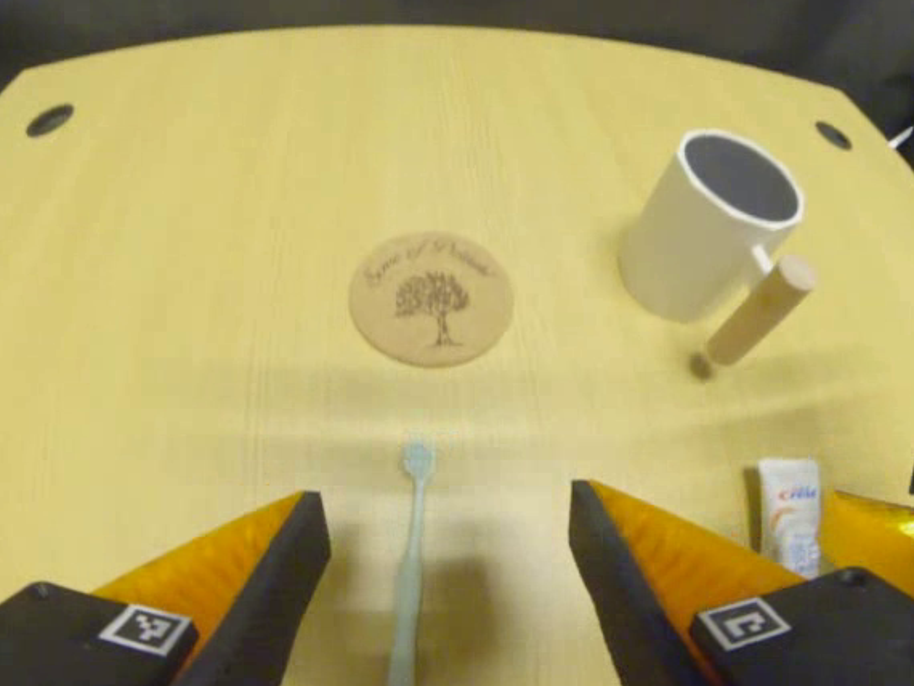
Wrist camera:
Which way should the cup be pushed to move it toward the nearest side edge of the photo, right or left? right
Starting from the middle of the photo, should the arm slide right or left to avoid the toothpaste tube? left
